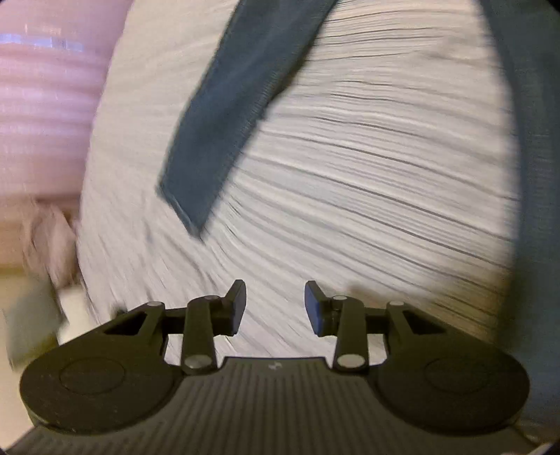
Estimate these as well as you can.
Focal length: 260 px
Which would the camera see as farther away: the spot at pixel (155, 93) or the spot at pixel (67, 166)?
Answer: The spot at pixel (67, 166)
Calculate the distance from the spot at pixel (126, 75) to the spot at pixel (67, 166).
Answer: 0.955 m
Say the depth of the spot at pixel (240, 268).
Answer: 0.274 m
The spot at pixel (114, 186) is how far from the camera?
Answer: 0.552 m
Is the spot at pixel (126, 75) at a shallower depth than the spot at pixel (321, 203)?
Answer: Nope
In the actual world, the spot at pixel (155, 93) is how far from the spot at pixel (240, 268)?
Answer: 0.394 m
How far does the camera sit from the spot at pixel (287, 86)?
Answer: 0.230 m
